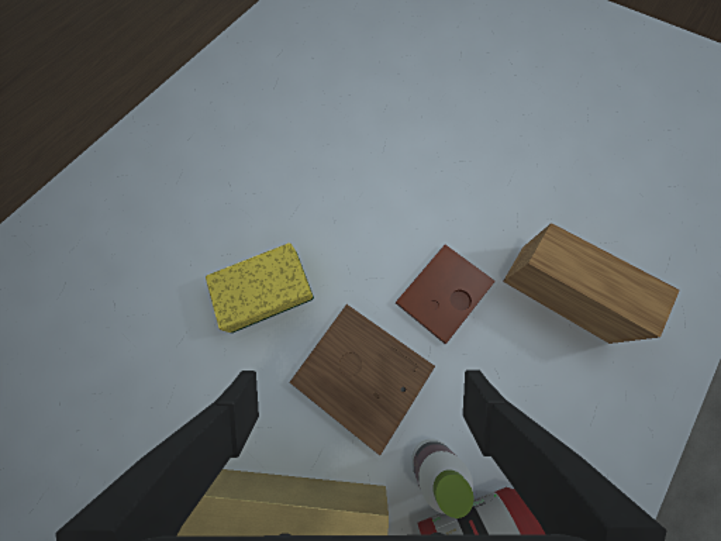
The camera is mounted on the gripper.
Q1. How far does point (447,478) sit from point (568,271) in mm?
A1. 239 mm

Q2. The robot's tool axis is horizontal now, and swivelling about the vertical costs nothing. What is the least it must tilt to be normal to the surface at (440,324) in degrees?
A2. 89 deg

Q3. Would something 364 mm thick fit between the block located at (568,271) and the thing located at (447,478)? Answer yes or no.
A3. No

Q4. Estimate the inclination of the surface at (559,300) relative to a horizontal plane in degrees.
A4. 90 deg

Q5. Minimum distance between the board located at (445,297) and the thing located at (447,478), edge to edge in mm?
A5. 106 mm

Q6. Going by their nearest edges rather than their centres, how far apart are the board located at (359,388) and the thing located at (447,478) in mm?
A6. 28 mm

